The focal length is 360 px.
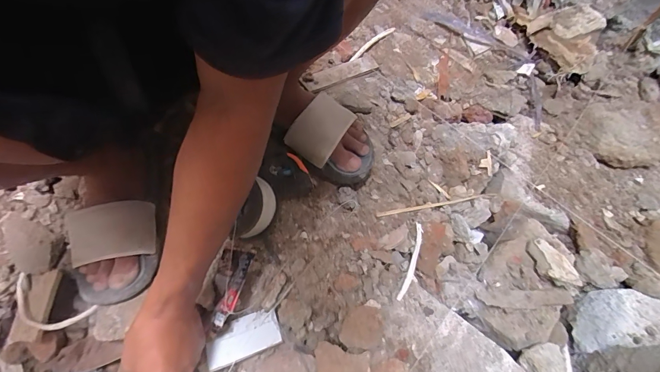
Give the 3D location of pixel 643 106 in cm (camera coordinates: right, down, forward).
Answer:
(58.3, -14.7, 66.4)

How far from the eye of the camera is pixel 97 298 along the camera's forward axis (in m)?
0.434

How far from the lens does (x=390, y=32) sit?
76.6 cm

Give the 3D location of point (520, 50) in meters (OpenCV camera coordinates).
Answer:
(0.407, -0.290, 0.764)

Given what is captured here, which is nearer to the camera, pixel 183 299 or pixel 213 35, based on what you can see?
pixel 213 35

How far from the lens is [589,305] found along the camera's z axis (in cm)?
56.5

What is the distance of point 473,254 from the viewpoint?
576 mm

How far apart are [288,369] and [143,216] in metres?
0.279

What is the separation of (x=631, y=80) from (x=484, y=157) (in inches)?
17.43

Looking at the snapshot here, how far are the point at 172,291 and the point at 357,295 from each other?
0.771ft

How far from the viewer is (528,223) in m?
0.568

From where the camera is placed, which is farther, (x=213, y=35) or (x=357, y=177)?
(x=357, y=177)

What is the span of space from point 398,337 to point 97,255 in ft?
1.311

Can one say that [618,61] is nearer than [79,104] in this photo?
No

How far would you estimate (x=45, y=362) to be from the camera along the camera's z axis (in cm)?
48.9

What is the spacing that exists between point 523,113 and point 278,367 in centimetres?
64.3

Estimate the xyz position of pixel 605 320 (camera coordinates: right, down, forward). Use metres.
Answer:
(0.413, 0.201, 0.535)

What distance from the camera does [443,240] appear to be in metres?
0.541

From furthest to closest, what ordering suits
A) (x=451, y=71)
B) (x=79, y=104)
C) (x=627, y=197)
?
(x=451, y=71) > (x=627, y=197) > (x=79, y=104)

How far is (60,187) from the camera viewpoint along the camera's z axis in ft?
1.782

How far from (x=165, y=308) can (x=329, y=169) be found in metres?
0.297

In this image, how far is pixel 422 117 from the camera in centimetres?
67.2

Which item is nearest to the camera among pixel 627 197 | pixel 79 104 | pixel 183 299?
pixel 79 104
